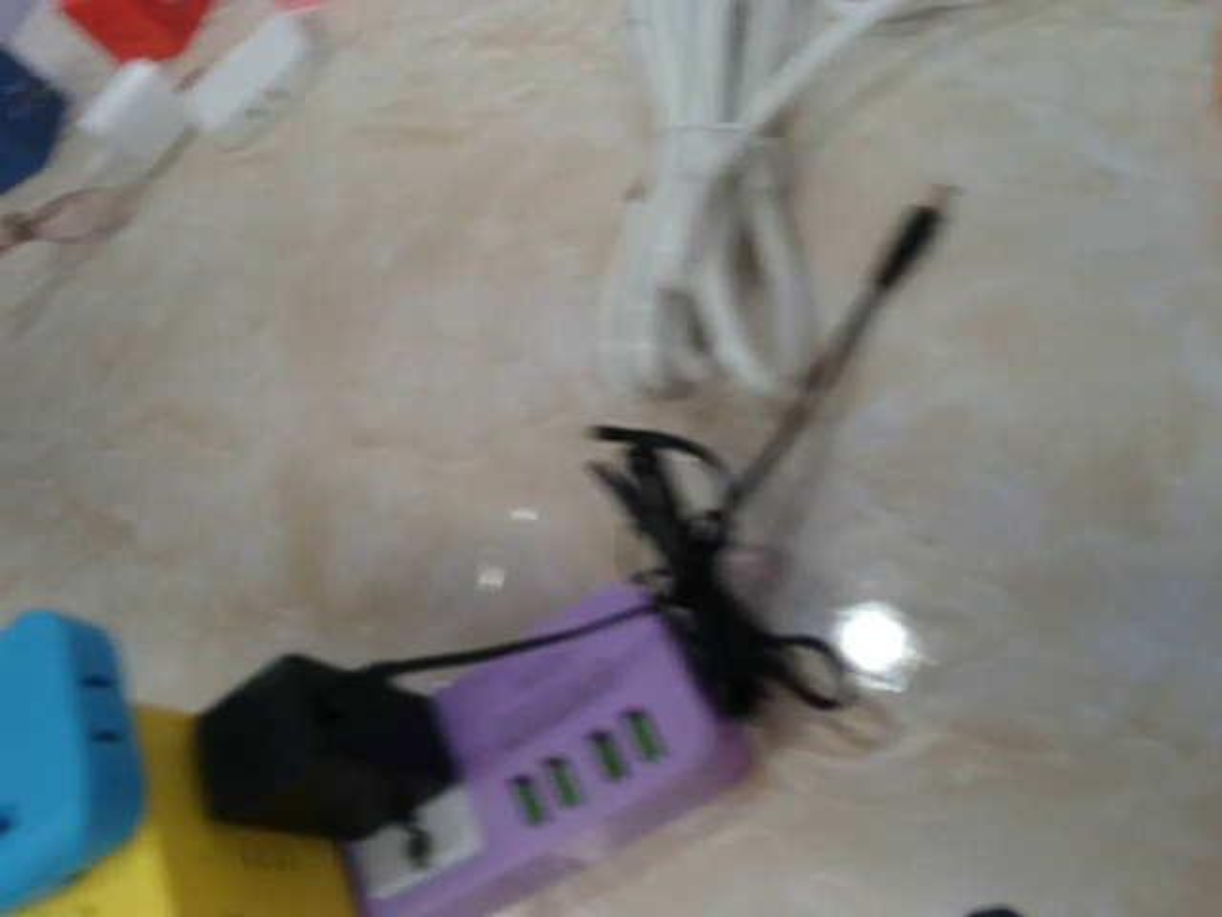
For a person facing the camera, which one is on their right, the yellow block seen at column 188, row 864 or the purple power strip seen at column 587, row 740? the yellow block
Always grabbing the rightmost remaining item in view, which of the blue block seen at column 69, row 744 or the black adapter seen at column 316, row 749 gets picked second? the blue block
Seen by the camera, which item is not farther left, the black adapter or the blue block seen at column 69, row 744? the black adapter
In the camera image, is it false that the yellow block seen at column 188, row 864 isn't on the purple power strip's right? no
